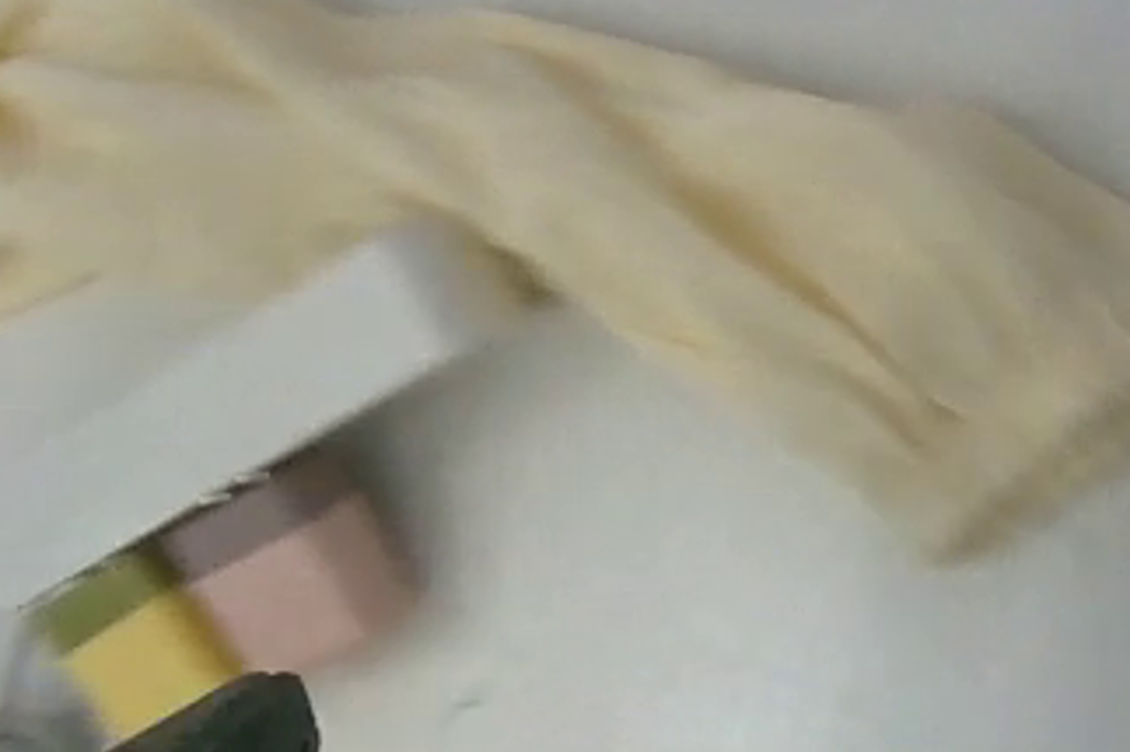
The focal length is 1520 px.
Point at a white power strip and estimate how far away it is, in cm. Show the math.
Position in the image: (390, 313)
Endpoints: (190, 354), (261, 471)
Apparent size = sqrt((261 - 190)^2 + (471 - 354)^2) = 137 px
Actual size ≈ 3.1 cm
Distance from the camera = focal length * actual size / apparent size = 1520 * 3.1 / 137 = 34.4 cm
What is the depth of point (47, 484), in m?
0.368
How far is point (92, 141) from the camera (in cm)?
40.0
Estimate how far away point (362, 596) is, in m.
0.364
